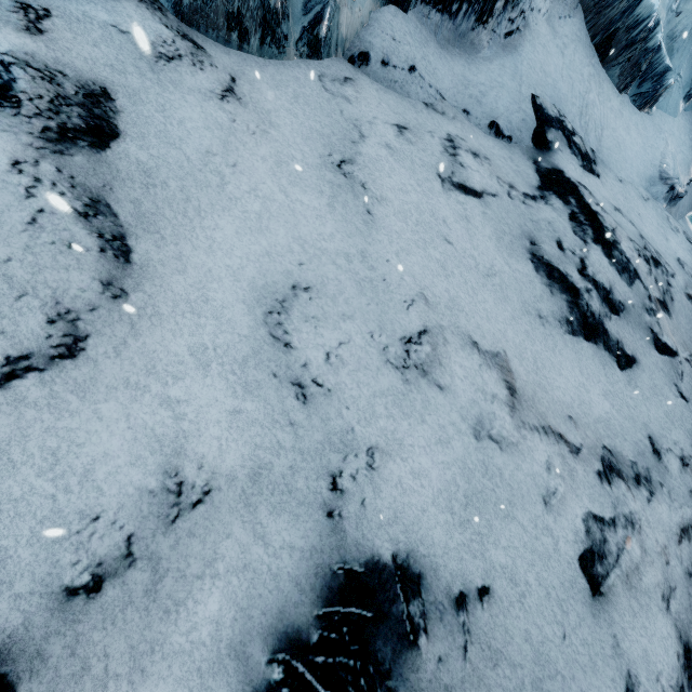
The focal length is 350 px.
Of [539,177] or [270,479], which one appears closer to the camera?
[270,479]

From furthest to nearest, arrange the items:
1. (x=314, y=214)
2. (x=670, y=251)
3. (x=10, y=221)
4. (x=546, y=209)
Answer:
(x=670, y=251), (x=546, y=209), (x=314, y=214), (x=10, y=221)

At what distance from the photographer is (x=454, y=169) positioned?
6.21 meters

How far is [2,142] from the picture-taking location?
9.45 feet

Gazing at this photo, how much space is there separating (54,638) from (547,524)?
14.2ft

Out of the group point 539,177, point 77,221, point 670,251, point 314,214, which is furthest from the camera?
point 670,251

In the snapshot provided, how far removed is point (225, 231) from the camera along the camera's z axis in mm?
3748

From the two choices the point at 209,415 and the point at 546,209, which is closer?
the point at 209,415

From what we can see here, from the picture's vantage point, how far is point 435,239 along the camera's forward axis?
527cm

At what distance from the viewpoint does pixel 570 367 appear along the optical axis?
18.3ft

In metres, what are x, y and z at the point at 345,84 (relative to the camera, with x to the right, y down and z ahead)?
(-0.01, -4.54, 6.02)

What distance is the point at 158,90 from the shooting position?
4.02m

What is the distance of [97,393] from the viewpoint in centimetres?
261

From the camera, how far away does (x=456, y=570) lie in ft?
10.3

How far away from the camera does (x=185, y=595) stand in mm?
2441

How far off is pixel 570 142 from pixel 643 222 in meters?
3.41

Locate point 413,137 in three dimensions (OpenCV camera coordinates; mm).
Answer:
(1203, -3706, 6160)

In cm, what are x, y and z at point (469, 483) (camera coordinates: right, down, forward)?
(131, 146, 365)

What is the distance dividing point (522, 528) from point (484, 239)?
14.2 ft

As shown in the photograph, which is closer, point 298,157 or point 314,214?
point 314,214

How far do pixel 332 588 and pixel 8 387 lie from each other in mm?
2772

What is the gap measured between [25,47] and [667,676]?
9.00 m

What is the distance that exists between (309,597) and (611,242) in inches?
328
